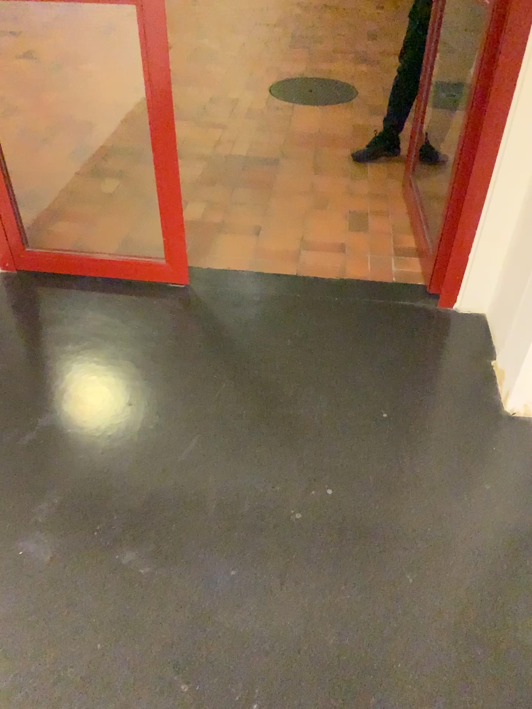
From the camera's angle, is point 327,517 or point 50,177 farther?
point 50,177

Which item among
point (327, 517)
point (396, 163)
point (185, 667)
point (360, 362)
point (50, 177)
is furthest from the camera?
point (396, 163)

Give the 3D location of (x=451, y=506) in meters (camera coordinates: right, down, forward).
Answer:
(0.52, 0.44, 1.62)

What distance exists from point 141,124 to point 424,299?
2.52m

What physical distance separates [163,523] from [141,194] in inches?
79.3

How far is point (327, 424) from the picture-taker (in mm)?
1862

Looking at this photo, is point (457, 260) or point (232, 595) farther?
point (457, 260)

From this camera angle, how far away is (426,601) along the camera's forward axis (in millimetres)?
1413

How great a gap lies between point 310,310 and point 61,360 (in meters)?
0.95

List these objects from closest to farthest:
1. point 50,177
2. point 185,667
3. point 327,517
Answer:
point 185,667 → point 327,517 → point 50,177

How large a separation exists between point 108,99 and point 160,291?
8.42 feet

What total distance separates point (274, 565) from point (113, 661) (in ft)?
1.40

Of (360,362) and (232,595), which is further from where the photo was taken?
(360,362)

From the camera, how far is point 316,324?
2256mm

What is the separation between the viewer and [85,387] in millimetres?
1975

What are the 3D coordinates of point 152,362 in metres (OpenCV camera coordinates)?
(-0.40, 0.06, 2.08)

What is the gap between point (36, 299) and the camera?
2.37 metres

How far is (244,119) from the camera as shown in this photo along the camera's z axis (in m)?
4.03

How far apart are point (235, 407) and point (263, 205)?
4.67 feet

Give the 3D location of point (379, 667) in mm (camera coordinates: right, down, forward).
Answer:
(253, 706, 1296)

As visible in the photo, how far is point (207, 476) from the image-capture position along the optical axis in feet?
5.58

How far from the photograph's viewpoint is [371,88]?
15.6 feet

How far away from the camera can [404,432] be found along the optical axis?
184 cm
